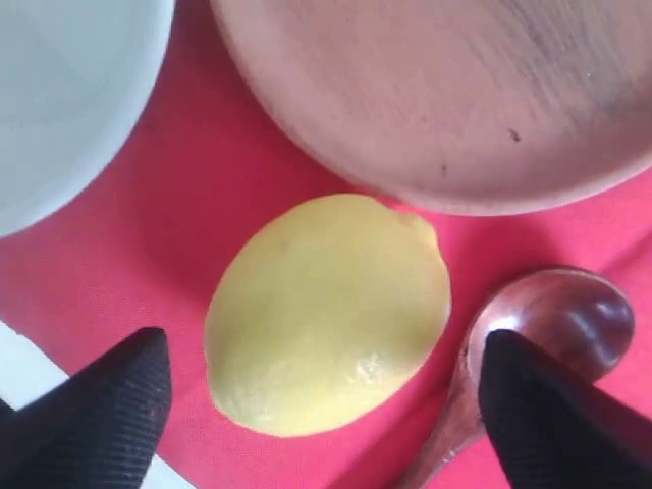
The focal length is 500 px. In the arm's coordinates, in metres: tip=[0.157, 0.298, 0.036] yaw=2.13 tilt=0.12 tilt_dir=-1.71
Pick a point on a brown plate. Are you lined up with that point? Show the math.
Brown plate: pixel (438, 93)
Going straight down, the gripper lands at: (330, 365)
Error right in the picture ≈ 0.025 m
Error up in the picture ≈ 0.062 m
Picture right, in the arm's axes = (cos(yaw), sin(yaw)) = (cos(2.13), sin(2.13)) = (-0.531, 0.848)
Picture up, in the arm's axes = (-sin(yaw), cos(yaw)) = (-0.848, -0.531)
Move = error right · picture right + error up · picture up = 0.025 · (-0.531, 0.848) + 0.062 · (-0.848, -0.531) = (-0.066, -0.012) m
New position = tip + move = (0.157, 0.298) + (-0.066, -0.012) = (0.091, 0.286) m
Length of the move = √((-0.066)² + (-0.012)²) = 0.067 m
Lined up (within 0.02 m)? 0.067 ≥ 0.02, so no
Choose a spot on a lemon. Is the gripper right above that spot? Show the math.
Lemon: pixel (327, 311)
Going straight down, the gripper lands at: (330, 365)
Error right in the picture ≈ -0.002 m
Error up in the picture ≈ 0.014 m
Picture right, in the arm's axes = (cos(yaw), sin(yaw)) = (cos(2.13), sin(2.13)) = (-0.531, 0.848)
Picture up, in the arm's axes = (-sin(yaw), cos(yaw)) = (-0.848, -0.531)
Move = error right · picture right + error up · picture up = -0.002 · (-0.531, 0.848) + 0.014 · (-0.848, -0.531) = (-0.011, -0.009) m
New position = tip + move = (0.157, 0.298) + (-0.011, -0.009) = (0.146, 0.289) m
Length of the move = √((-0.011)² + (-0.009)²) = 0.014 m
Lined up (within 0.02 m)? 0.014 < 0.02, so yes
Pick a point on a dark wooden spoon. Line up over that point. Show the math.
Dark wooden spoon: pixel (549, 326)
Going straight down, the gripper lands at: (330, 365)
Error right in the picture ≈ 0.061 m
Error up in the picture ≈ -0.002 m
Picture right, in the arm's axes = (cos(yaw), sin(yaw)) = (cos(2.13), sin(2.13)) = (-0.531, 0.848)
Picture up, in the arm's axes = (-sin(yaw), cos(yaw)) = (-0.848, -0.531)
Move = error right · picture right + error up · picture up = 0.061 · (-0.531, 0.848) + (-0.002) · (-0.848, -0.531) = (-0.031, 0.053) m
New position = tip + move = (0.157, 0.298) + (-0.031, 0.053) = (0.126, 0.351) m
Length of the move = √((-0.031)² + 0.053²) = 0.061 m
Already lined up (within 0.02 m)? 0.061 ≥ 0.02, so no
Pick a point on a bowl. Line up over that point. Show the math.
Bowl: pixel (60, 101)
Going straight down, the gripper lands at: (330, 365)
Error right in the picture ≈ -0.085 m
Error up in the picture ≈ 0.057 m
Picture right, in the arm's axes = (cos(yaw), sin(yaw)) = (cos(2.13), sin(2.13)) = (-0.531, 0.848)
Picture up, in the arm's axes = (-sin(yaw), cos(yaw)) = (-0.848, -0.531)
Move = error right · picture right + error up · picture up = -0.085 · (-0.531, 0.848) + 0.057 · (-0.848, -0.531) = (-0.003, -0.102) m
New position = tip + move = (0.157, 0.298) + (-0.003, -0.102) = (0.154, 0.196) m
Length of the move = √((-0.003)² + (-0.102)²) = 0.102 m
Already lined up (within 0.02 m)? 0.102 ≥ 0.02, so no
